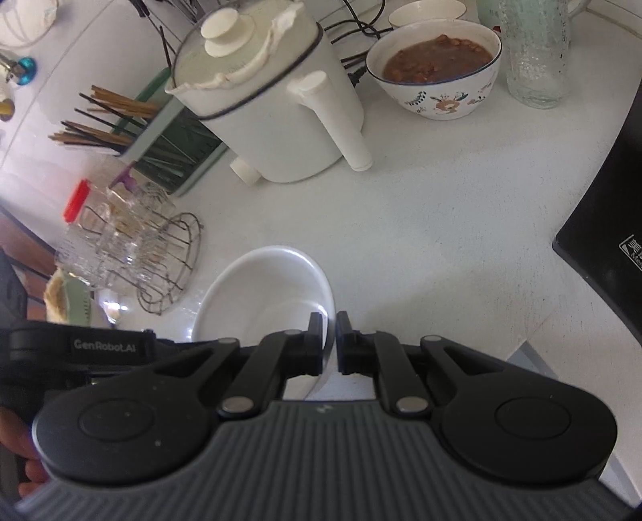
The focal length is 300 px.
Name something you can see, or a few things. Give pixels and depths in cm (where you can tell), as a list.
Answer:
- speckled white countertop (441,223): 25.1 cm
- black glossy cooktop (602,223)
- knobbed lid (250,57)
- textured clear glass mug (535,52)

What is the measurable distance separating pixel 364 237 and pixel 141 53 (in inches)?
19.54

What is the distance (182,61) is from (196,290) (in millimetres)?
288

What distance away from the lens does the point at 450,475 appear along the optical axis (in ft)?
0.113

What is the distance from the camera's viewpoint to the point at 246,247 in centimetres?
34.9

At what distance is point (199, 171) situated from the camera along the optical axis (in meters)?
0.471

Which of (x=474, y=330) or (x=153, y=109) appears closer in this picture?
(x=474, y=330)

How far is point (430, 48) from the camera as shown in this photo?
0.937 feet

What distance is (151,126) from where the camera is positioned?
37.5 centimetres

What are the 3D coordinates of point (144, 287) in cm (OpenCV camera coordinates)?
(-30.0, 7.1, 42.7)

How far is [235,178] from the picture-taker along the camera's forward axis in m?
0.425

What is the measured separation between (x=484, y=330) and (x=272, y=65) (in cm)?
27.9

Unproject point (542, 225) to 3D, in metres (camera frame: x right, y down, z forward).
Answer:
(0.187, -0.017, 0.205)

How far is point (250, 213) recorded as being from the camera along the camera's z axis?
1.223 feet

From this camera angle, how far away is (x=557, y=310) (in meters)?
0.175

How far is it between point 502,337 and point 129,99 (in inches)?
20.64

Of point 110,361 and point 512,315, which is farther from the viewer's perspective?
point 512,315

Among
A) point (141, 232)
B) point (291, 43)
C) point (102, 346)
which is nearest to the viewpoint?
point (102, 346)
